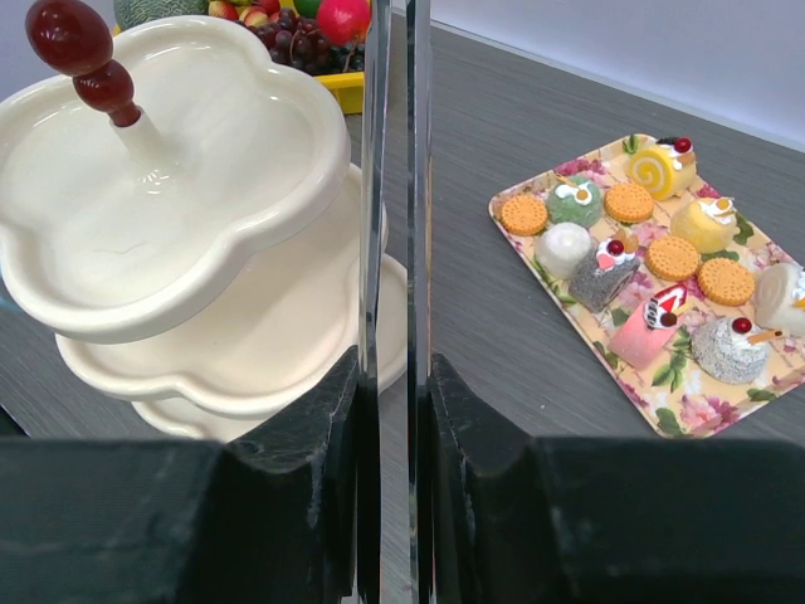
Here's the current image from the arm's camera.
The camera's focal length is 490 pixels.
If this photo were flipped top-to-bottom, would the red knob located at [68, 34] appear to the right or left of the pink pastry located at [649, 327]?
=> left
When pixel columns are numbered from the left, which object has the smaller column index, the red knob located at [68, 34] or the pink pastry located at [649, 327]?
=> the red knob
